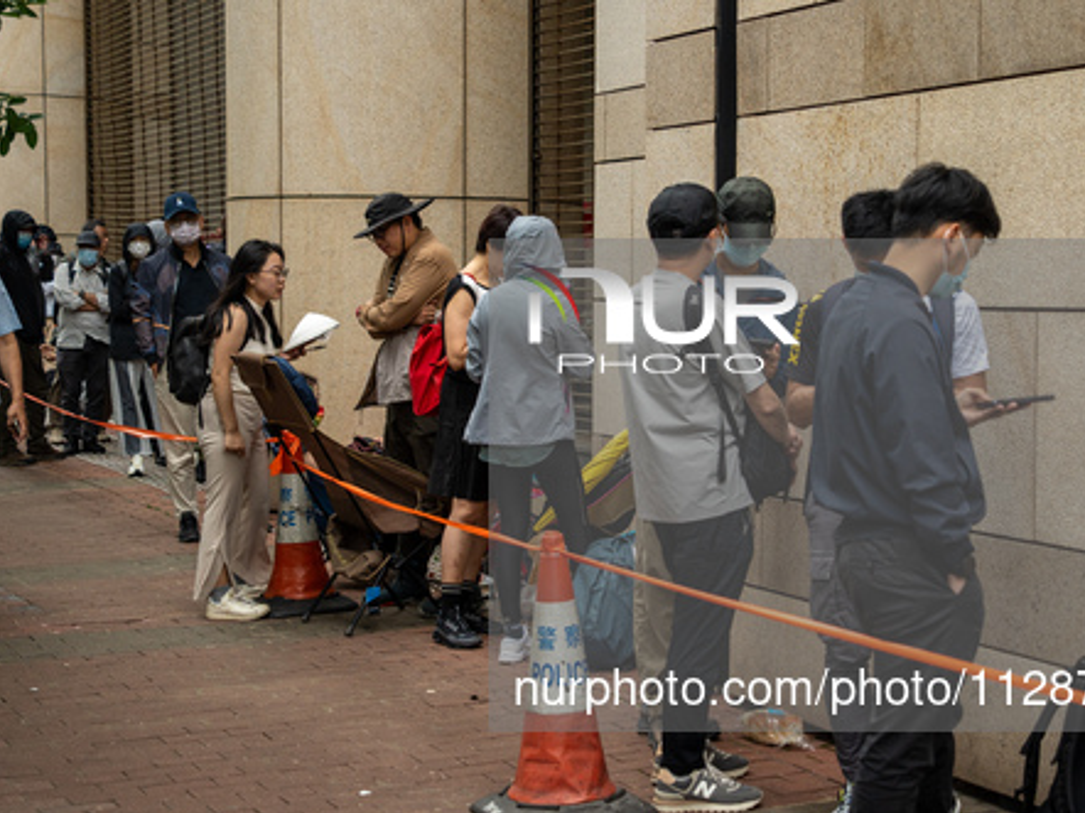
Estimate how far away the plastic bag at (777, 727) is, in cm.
683.2
